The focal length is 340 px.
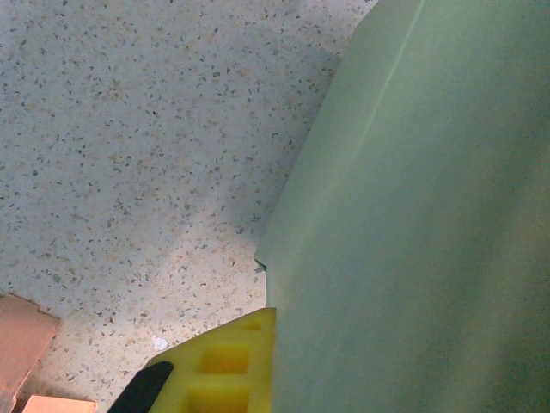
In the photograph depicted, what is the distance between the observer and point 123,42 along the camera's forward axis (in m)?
0.201

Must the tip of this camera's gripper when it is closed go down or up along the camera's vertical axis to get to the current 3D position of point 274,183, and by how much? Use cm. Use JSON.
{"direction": "up", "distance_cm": 4.8}

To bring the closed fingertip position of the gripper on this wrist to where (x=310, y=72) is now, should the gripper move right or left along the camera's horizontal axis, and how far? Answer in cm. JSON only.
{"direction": "right", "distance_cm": 2.2}

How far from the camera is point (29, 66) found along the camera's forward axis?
19.5cm

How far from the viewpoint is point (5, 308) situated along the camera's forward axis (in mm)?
186

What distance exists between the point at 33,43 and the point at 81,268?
13.5 cm

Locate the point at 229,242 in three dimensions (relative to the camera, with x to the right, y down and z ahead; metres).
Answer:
(-0.028, 0.022, 0.205)

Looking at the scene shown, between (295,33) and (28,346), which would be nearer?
(28,346)

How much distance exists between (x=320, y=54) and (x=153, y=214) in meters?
0.146

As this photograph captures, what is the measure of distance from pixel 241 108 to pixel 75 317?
0.521ft

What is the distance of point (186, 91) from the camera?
205 millimetres

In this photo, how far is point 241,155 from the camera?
207mm

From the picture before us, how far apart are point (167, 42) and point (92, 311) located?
0.167 meters

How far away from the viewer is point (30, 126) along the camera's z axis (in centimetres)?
19.4

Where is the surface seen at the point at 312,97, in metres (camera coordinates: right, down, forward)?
(0.024, -0.069, 0.213)

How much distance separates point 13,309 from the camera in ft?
0.613

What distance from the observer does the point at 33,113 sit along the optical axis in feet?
0.638

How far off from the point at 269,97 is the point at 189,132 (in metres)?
0.054

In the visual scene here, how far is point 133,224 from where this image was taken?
19.9 centimetres

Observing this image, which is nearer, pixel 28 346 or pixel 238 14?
pixel 28 346

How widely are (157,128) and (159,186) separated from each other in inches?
1.38

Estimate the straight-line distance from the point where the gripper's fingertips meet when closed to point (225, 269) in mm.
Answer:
116

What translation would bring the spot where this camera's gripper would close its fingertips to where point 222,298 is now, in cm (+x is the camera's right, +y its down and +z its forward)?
(-3.3, 2.2, 11.0)

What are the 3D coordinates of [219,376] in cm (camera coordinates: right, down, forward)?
(-1.0, 3.0, 5.9)
